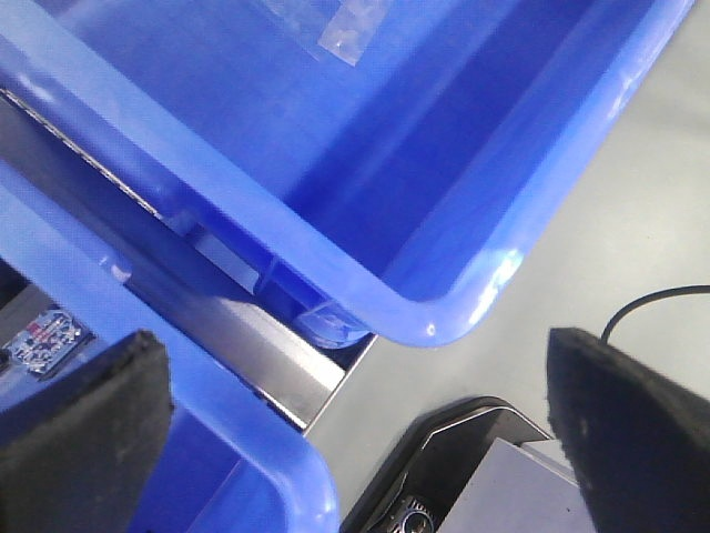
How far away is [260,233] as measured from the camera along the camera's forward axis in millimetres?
177

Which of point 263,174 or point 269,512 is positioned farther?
point 263,174

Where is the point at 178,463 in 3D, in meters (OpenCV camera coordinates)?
(-0.097, 0.121, 0.299)

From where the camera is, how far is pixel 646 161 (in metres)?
1.306

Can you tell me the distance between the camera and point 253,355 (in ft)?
1.001

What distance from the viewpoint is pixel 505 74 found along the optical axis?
404 millimetres

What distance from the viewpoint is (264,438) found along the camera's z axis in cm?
16.4

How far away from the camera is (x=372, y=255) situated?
35.4cm

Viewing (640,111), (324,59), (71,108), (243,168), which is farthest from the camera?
(640,111)

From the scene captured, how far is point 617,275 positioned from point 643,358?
0.184 meters

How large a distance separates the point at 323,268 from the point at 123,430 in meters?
0.101

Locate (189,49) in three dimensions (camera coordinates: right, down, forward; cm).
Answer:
(-10.8, -12.5, 35.6)

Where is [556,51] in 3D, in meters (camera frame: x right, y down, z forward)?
(0.150, -0.142, 0.410)

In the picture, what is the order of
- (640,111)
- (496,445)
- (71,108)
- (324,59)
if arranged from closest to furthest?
1. (71,108)
2. (324,59)
3. (496,445)
4. (640,111)

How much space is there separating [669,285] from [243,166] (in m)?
1.184

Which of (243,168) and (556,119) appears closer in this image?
(556,119)

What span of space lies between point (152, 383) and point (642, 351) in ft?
4.270

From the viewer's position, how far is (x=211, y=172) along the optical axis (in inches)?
6.99

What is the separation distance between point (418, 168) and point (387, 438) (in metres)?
0.790

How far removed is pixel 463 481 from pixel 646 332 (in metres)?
0.565

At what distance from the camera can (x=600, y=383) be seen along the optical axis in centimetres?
8.6

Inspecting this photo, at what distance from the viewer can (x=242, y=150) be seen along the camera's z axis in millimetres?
349

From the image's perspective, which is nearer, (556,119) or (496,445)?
(556,119)
